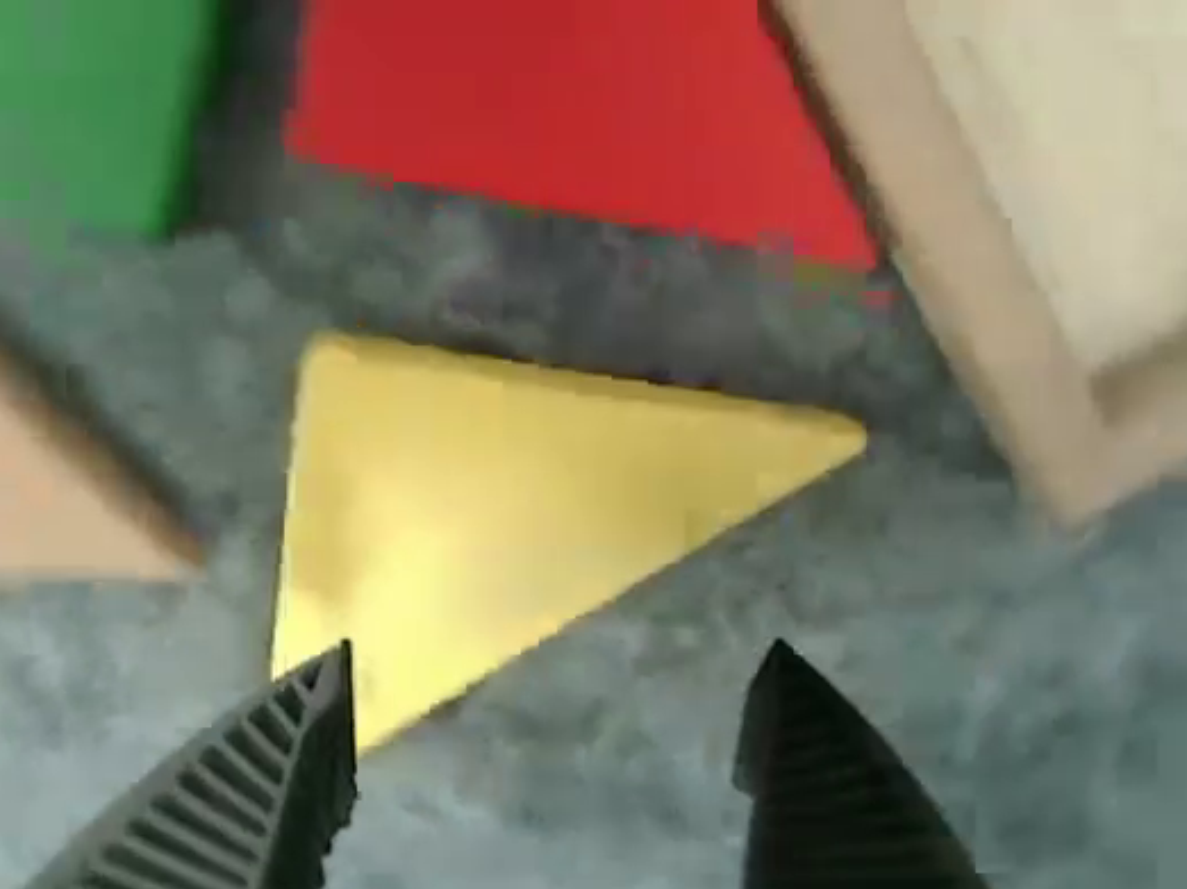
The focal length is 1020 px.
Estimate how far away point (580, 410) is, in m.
0.13
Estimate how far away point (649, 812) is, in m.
0.16
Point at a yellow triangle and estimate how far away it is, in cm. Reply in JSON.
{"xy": [512, 512], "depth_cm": 13.4}
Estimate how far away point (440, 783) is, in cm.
15.7
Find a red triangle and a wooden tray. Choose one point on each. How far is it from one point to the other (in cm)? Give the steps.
Red triangle: pixel (583, 114), depth ≈ 11.3 cm
Wooden tray: pixel (967, 294), depth ≈ 11.9 cm
Difference in the image plane ≈ 4.9 cm
Depth difference = 11.9 - 11.3 = 0.6 cm
Total distance = √(difference in the image plane² + depth difference²) = √(4.9² + 0.6²) = 4.9 cm
